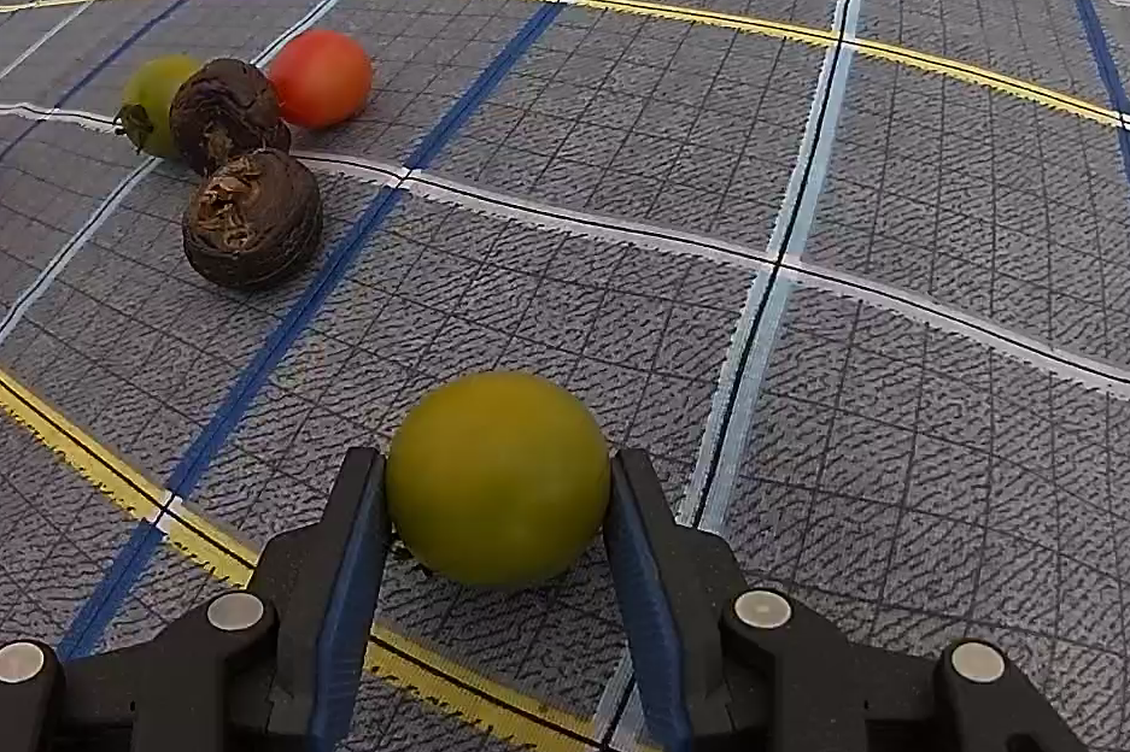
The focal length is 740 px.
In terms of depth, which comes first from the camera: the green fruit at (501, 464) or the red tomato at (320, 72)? The green fruit.
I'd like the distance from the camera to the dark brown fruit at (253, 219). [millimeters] Approx. 176 mm.
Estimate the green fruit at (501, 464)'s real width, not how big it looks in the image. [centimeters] Approx. 3.4 cm.
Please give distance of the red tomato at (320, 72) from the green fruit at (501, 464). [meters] Approx. 0.152 m.
